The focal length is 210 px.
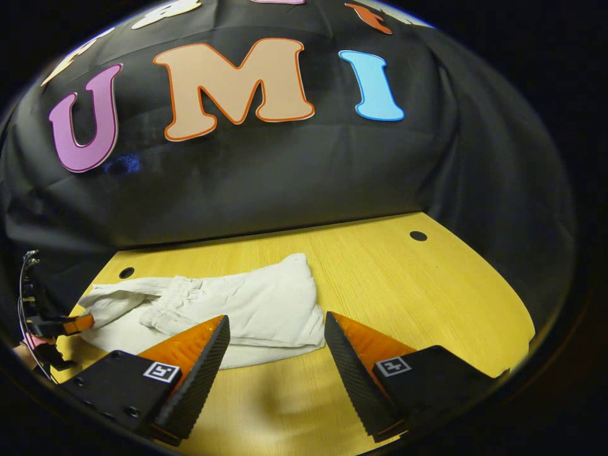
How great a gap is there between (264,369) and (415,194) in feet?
2.28

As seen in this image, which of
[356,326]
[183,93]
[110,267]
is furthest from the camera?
[110,267]

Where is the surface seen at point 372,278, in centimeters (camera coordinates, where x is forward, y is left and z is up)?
(43.7, -16.1, -12.8)

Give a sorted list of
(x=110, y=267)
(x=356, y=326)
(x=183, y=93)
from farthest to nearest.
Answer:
(x=110, y=267)
(x=183, y=93)
(x=356, y=326)

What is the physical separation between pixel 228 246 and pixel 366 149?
50.3 centimetres

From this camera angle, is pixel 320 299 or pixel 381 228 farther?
pixel 381 228

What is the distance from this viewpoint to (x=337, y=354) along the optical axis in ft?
0.37

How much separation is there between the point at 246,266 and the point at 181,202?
0.826 feet

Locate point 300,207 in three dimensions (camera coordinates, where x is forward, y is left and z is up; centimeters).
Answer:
(54.0, 0.8, 6.2)

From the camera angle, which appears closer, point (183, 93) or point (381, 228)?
point (183, 93)

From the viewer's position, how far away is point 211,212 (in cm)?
48.2

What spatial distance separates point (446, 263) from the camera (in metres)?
0.45

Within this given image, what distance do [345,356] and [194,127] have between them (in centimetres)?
51.3

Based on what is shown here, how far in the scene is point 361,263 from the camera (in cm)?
48.9

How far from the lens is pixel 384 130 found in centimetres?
48.5

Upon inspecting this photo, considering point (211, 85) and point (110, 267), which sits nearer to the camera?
point (211, 85)

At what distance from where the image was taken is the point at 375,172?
21.14 inches

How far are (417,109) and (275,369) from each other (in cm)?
83.0

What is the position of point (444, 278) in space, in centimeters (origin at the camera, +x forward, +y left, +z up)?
(40.2, -35.6, -13.6)

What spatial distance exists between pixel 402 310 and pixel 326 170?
16.15 inches

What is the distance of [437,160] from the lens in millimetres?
574

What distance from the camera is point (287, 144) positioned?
0.45 m

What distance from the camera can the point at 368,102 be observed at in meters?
0.44
